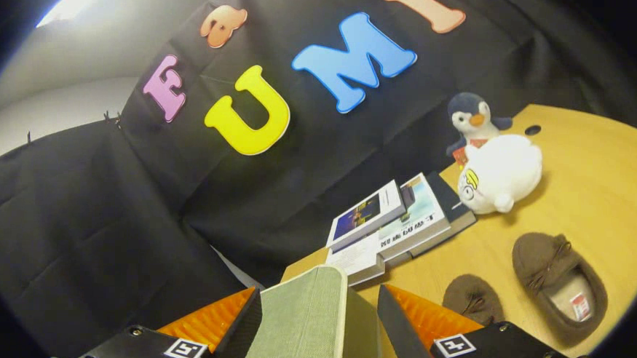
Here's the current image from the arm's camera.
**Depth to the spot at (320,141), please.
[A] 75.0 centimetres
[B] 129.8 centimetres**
[A] 75.0 centimetres

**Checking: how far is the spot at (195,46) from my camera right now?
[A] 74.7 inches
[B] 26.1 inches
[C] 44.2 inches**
[B] 26.1 inches

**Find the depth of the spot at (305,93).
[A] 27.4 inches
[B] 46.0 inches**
[A] 27.4 inches

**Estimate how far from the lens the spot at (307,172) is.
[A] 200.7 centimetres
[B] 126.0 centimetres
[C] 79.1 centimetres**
[C] 79.1 centimetres

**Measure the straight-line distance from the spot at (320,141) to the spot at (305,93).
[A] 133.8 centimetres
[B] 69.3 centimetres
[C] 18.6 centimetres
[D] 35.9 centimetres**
[C] 18.6 centimetres

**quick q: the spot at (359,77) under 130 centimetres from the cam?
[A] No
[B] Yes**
[B] Yes

